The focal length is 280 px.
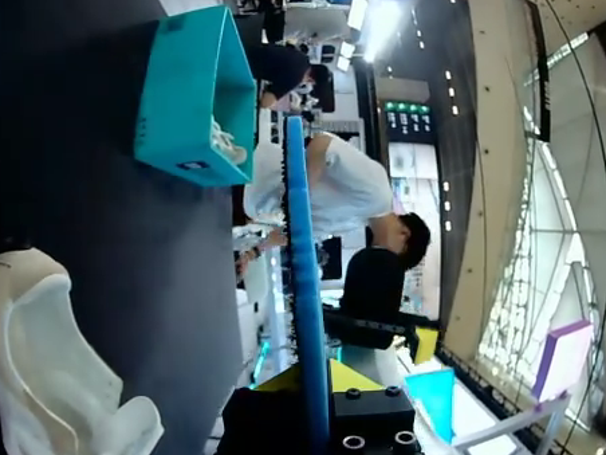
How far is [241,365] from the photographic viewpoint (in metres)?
0.99

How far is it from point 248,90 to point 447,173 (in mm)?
6633

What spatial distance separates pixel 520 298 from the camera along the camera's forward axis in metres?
4.18

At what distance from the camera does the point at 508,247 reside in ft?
15.37

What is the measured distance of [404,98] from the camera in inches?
250.16

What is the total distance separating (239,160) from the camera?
0.69m

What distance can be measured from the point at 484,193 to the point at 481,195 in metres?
0.08

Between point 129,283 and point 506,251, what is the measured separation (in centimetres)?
621.0

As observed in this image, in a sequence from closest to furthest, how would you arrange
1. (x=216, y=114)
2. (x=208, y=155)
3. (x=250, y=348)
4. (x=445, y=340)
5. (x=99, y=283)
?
(x=99, y=283), (x=208, y=155), (x=216, y=114), (x=250, y=348), (x=445, y=340)

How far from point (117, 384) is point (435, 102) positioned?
7.76m

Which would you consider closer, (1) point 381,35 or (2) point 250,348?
(2) point 250,348

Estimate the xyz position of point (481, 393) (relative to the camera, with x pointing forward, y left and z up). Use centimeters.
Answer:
(357.7, -310.3, -284.3)

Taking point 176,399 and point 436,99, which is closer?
point 176,399

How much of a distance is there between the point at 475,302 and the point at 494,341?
984mm

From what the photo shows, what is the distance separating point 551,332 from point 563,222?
11.681ft

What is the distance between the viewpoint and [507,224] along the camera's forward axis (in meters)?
4.68

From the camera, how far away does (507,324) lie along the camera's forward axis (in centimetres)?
430.0

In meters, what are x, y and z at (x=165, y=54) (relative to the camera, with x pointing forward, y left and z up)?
(0.390, 0.245, 0.309)

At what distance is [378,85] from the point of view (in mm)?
6429

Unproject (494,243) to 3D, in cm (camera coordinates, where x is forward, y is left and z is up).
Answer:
(489.9, -392.7, -25.5)

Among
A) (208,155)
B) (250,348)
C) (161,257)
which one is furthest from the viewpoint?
(250,348)

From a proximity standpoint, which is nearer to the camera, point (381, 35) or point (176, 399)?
point (176, 399)

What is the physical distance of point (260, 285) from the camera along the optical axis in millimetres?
1814
